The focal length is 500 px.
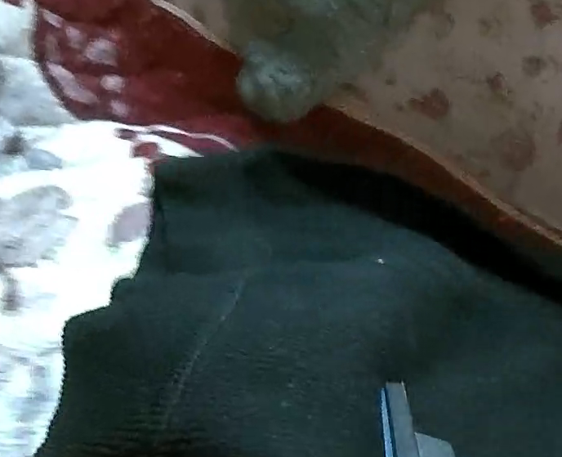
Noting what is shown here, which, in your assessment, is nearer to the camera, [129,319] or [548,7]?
[129,319]

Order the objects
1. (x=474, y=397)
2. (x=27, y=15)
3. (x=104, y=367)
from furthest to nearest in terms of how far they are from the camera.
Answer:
(x=27, y=15)
(x=474, y=397)
(x=104, y=367)

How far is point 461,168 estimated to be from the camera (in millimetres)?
384

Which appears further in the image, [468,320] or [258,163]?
[258,163]

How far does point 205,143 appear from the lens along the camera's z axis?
353mm

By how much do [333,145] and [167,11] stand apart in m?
0.195

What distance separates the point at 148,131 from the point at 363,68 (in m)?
0.175

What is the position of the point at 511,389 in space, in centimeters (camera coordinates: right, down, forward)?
(9.2, 6.4, 17.9)

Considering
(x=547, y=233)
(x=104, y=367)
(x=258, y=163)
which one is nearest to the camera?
(x=104, y=367)

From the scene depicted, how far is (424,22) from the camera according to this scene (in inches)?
14.60

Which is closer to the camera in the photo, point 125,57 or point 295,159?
point 295,159

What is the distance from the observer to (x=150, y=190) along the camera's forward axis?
0.298 metres

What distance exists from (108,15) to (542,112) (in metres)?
0.367

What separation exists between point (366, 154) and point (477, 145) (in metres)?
0.091

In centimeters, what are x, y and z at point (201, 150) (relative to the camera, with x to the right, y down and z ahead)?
(-5.6, -5.4, 34.4)

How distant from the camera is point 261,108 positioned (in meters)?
0.380

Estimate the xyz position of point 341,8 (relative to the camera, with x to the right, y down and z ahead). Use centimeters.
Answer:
(4.0, -16.3, 34.5)

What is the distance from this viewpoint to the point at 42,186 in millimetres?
291

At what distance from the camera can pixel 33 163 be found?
1.017 feet

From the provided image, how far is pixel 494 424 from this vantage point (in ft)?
0.524

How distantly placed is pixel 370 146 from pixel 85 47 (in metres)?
0.243

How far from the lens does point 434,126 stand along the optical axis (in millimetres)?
384
